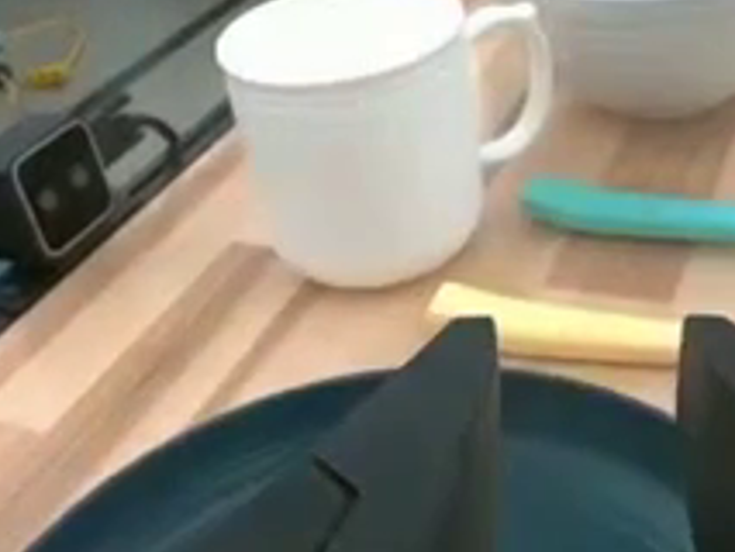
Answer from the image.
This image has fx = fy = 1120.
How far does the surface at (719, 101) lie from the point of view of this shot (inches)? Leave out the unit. 18
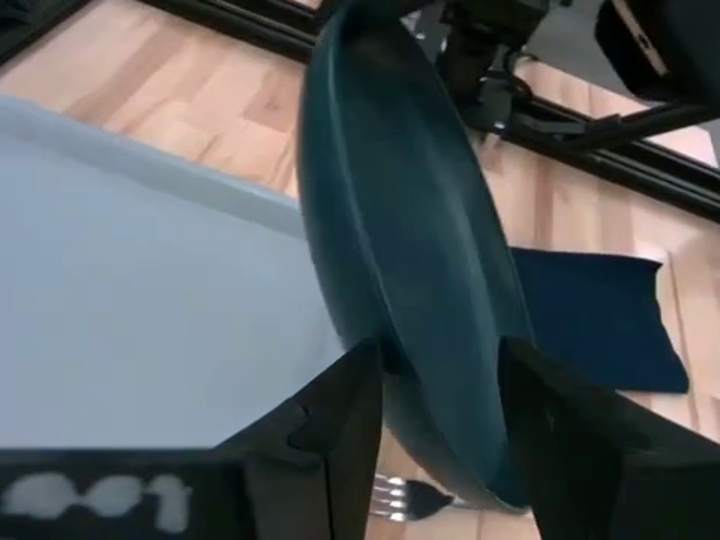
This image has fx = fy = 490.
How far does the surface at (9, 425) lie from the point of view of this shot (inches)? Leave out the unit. 11
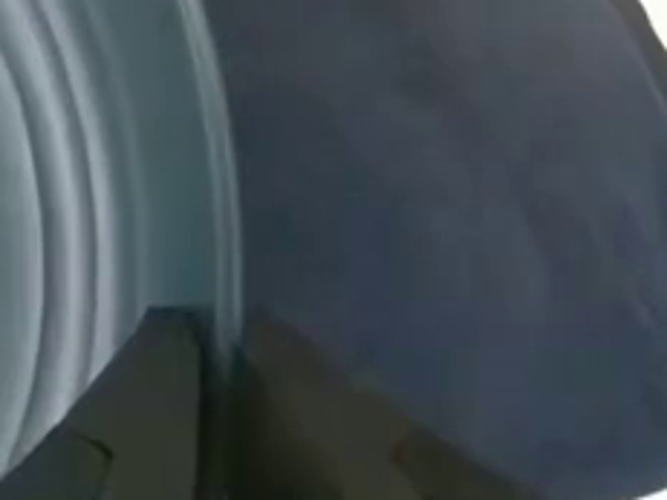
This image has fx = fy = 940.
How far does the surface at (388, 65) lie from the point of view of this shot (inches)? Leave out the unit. 5
